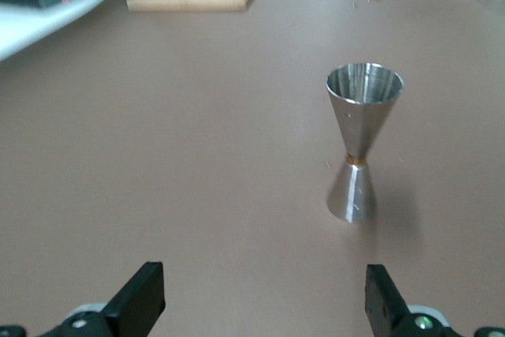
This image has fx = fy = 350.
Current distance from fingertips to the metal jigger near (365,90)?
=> Straight-line range from the fingertips to the metal jigger near (365,90): 12.9 cm.
